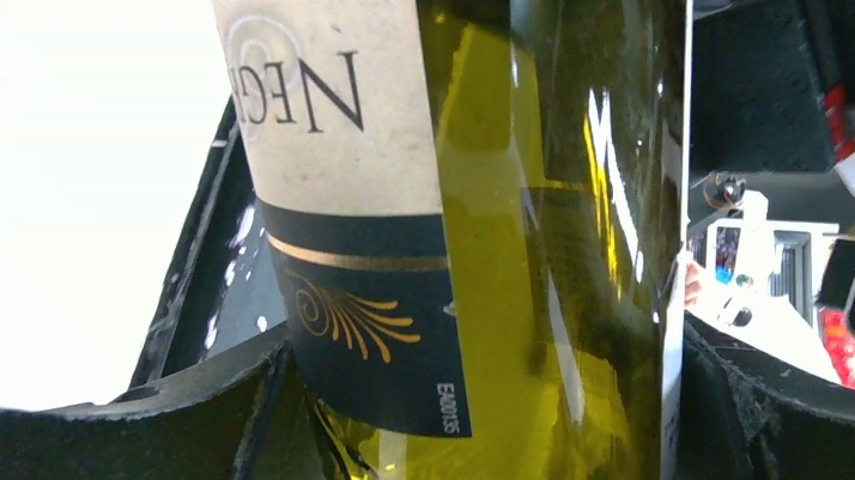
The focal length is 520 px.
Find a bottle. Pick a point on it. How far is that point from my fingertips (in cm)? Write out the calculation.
Where the fingertips would meet: pixel (497, 296), depth ≈ 14.9 cm
Bottle: pixel (458, 72), depth ≈ 5.8 cm
Forward = object depth − fingertip depth = 5.8 − 14.9 = -9.1 cm
Right of the fingertips ≈ -0.4 cm
Down from the fingertips ≈ -3.7 cm
Total distance = √(forward² + right² + down²) = √((-9.1)² + (-0.4)² + (-3.7)²) = 9.8 cm
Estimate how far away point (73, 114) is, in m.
0.132
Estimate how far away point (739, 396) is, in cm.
8.0
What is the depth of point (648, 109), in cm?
6.5
